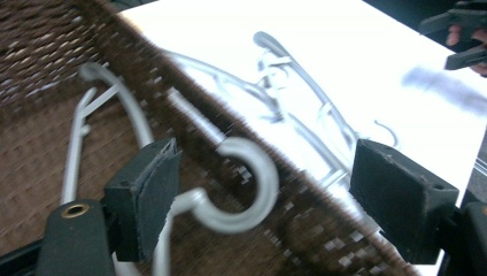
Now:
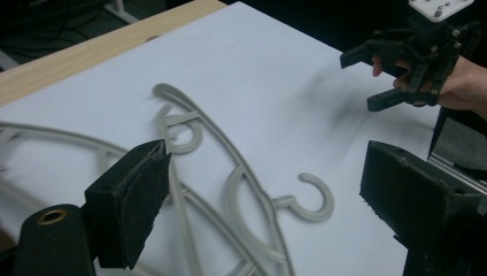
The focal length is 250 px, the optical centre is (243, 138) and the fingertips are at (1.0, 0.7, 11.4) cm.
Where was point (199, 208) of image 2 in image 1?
[299, 129]
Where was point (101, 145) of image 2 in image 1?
[219, 73]
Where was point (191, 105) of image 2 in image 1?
[284, 51]
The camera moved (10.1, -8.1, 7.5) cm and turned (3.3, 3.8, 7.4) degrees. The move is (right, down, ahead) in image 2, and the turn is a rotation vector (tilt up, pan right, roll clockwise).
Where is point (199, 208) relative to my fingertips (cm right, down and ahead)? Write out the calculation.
In image 1: (299, 129)
Lens distortion: small
With the camera's turn undone = (299, 129) rotated by (-3.3, -3.8, -7.4) degrees = (281, 137)
Disparity in x = 281 − 199 = 82 px
Pixels from centre = 281 − 243 = 38 px
Depth = (focal length × move right − pixels from centre × move ahead) ÷ disparity = (250 × 10.1 − 38 × 7.5) ÷ 82 = (2525 − 285) ÷ 82 = 2240 ÷ 82 = 27.3 cm
Right of the camera = (x − centre x) × depth ÷ focal length = (199 − 243) × 27.3 ÷ 250 = -4.8 cm
Down from the camera = (y − centre y) × depth ÷ focal length = (208 − 138) × 27.3 ÷ 250 = 7.6 cm
From the fingertips = (right, down, depth) − fingertips = (-4.8, 7.6, 27.3) − (1.0, 0.7, 11.4) = (-5.8, 6.9, 15.9) cm
Between the fingers? no
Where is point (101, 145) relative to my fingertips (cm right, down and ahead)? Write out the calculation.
In image 1: (219, 73)
Lens distortion: small
With the camera's turn undone = (219, 73) rotated by (-3.3, -3.8, -7.4) degrees = (195, 92)
Disparity in x = 195 − 101 = 94 px
Pixels from centre = 195 − 243 = -48 px
Depth = (focal length × move right − pixels from centre × move ahead) ÷ disparity = (250 × 10.1 − (-48) × 7.5) ÷ 94 = (2525 − (-360)) ÷ 94 = 2885 ÷ 94 = 30.7 cm
Right of the camera = (x − centre x) × depth ÷ focal length = (101 − 243) × 30.7 ÷ 250 = -17.4 cm
Down from the camera = (y − centre y) × depth ÷ focal length = (145 − 138) × 30.7 ÷ 250 = 0.9 cm
From the fingertips = (right, down, depth) − fingertips = (-17.4, 0.9, 30.7) − (1.0, 0.7, 11.4) = (-18.4, 0.2, 19.3) cm
Between the fingers? no
